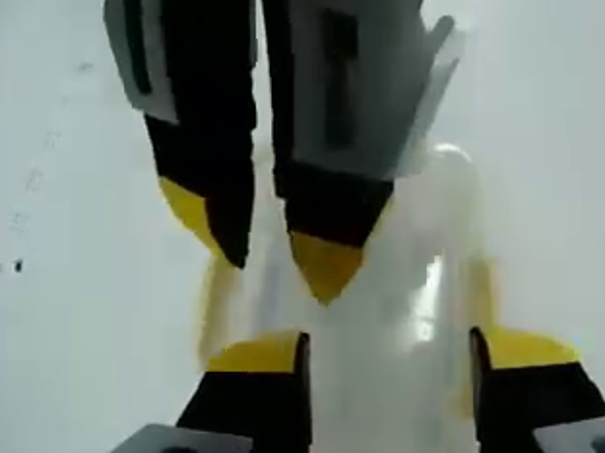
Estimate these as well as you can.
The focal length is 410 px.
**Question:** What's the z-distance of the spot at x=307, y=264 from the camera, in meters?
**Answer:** approximately 0.110 m

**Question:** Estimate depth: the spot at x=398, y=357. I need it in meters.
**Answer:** approximately 0.215 m

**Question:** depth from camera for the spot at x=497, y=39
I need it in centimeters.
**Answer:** approximately 26.4 cm

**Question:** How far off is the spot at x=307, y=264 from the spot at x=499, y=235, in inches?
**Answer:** approximately 6.2 in

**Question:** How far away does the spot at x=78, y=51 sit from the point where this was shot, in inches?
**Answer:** approximately 15.1 in

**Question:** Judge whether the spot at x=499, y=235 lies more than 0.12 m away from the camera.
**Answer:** yes

